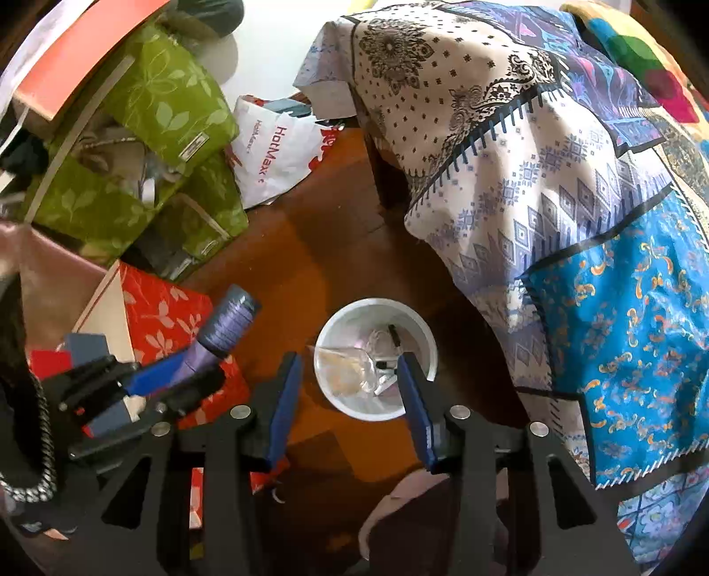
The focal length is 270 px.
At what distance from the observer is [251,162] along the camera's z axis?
24.80 inches

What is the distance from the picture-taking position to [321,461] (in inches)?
21.14

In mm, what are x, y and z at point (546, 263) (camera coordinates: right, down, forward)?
(152, -23, 167)

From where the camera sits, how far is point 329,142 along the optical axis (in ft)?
2.337

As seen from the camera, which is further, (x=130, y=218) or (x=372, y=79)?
(x=130, y=218)

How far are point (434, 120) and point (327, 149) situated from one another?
2.021ft

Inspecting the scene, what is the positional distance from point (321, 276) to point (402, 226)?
22.6 cm

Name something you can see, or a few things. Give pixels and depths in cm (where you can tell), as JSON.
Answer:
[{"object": "tube", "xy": [222, 330], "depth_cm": 14.7}, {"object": "bin", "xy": [426, 337], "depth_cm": 37.8}, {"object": "clear plastic bag", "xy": [348, 370]}, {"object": "patterned quilt", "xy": [554, 177], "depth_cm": 13.7}, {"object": "white HotMax bag", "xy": [275, 155], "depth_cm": 62.7}, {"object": "red floral box", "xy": [169, 319], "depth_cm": 48.0}]

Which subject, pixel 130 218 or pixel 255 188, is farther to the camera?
pixel 255 188

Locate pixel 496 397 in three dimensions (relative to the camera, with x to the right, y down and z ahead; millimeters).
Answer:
(318, 219, 486)

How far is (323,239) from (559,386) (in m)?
0.593

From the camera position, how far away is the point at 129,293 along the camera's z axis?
0.402 metres

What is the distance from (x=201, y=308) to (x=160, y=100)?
0.499m

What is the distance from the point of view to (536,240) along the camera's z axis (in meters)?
0.169

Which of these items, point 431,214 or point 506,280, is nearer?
point 506,280

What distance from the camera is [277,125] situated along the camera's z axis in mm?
570

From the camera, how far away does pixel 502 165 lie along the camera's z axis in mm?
148

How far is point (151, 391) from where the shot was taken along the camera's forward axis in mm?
130
